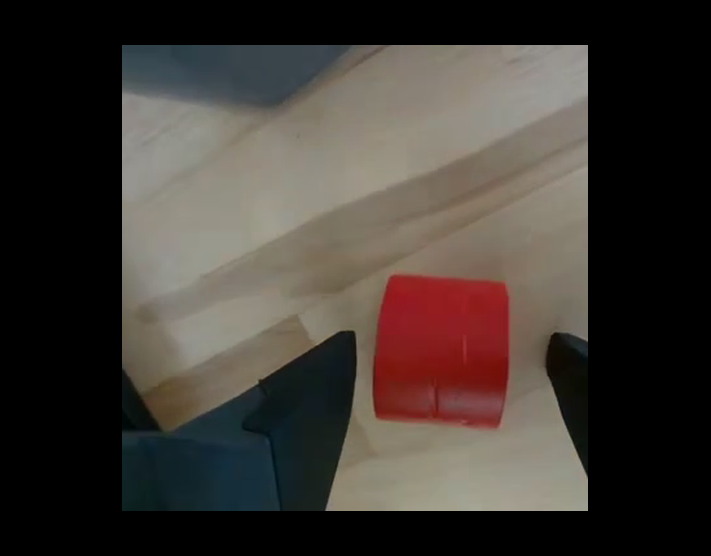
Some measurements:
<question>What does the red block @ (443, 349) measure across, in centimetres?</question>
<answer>~3.1 centimetres</answer>
